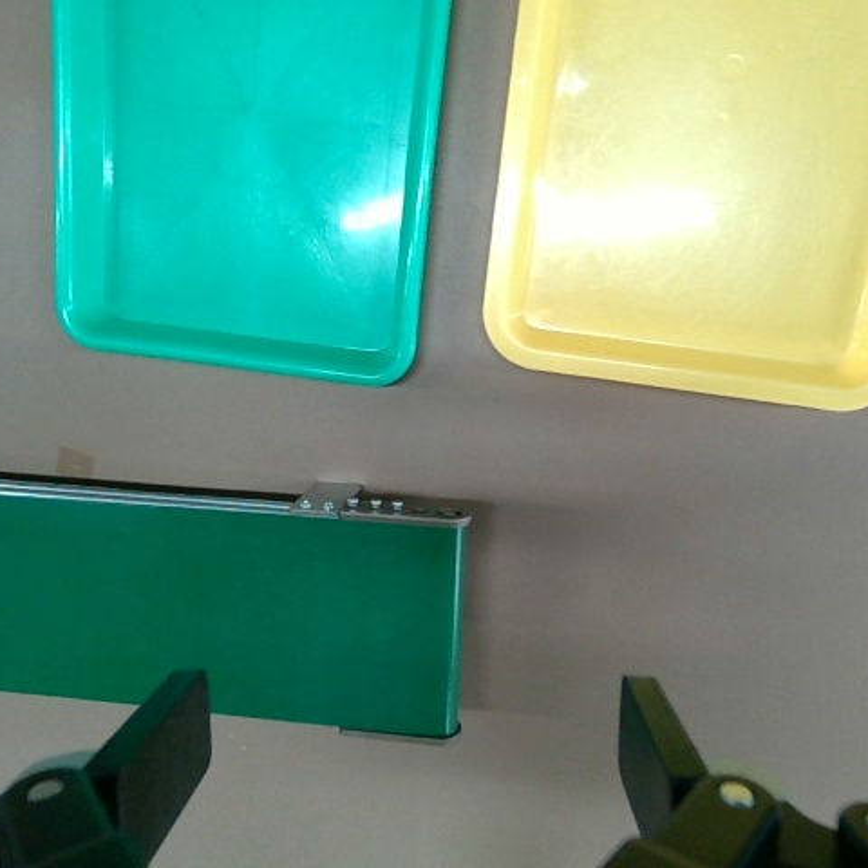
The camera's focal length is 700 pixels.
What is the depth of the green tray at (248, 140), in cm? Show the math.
True size ≈ 25.2 cm
Edges: (56, 192), (429, 192)
Apparent size = 429 − 56 = 373 px
Depth = focal length × true size ÷ apparent size = 700 × 25.2 ÷ 373 = 47.3 cm
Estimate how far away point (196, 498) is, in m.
0.463
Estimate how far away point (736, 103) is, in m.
0.429
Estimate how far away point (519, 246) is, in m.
0.451
